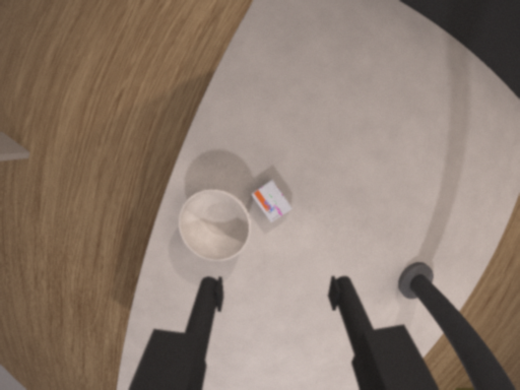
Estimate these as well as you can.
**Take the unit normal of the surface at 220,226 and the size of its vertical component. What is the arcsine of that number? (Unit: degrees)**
approx. 90°

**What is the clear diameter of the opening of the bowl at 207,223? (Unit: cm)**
approx. 12.8 centimetres

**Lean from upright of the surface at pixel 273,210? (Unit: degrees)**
approx. 90°

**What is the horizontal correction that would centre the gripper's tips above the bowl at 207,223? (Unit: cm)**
approx. 12.6 centimetres

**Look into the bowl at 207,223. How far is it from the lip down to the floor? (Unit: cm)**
approx. 5.3 centimetres

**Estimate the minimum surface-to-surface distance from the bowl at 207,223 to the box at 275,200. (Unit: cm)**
approx. 2.3 centimetres

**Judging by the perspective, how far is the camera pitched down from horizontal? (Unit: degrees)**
approx. 79°

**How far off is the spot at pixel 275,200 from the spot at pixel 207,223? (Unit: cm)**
approx. 14.8 centimetres

